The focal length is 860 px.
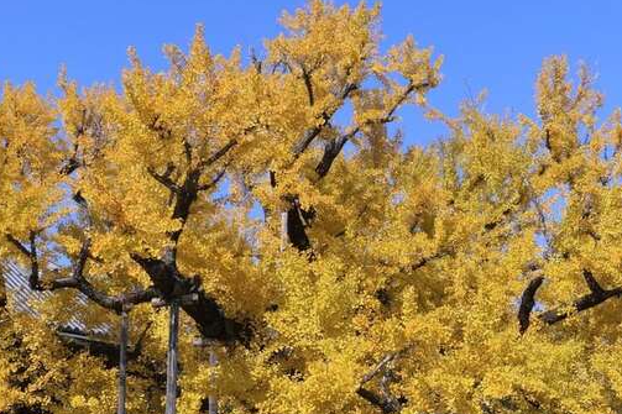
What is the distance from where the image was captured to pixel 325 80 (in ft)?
49.7

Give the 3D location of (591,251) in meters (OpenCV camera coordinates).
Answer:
(4.55, 0.72, 13.83)

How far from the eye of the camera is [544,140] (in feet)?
51.4

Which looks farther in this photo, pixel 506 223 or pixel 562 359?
pixel 506 223

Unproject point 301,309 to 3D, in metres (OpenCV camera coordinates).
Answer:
(-0.14, 1.50, 12.60)

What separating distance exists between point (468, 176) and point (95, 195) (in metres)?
7.63

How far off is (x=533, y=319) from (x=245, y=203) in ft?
21.7

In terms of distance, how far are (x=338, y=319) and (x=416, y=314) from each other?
4.29 ft

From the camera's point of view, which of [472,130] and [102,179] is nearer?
[102,179]

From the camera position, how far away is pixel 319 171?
15704 mm

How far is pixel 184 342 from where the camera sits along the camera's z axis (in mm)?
16142

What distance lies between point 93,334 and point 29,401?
8.13 feet

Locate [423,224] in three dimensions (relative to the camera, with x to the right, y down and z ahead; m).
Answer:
(2.02, 0.31, 15.45)

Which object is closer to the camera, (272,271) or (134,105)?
(134,105)

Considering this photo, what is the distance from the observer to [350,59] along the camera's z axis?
14946mm

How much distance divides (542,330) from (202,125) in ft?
24.0

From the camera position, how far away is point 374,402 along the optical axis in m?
12.6

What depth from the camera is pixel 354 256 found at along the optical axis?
14264 millimetres

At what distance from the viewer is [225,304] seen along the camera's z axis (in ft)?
46.0

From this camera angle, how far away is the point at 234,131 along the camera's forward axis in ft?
38.9

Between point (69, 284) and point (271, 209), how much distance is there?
3.93 meters
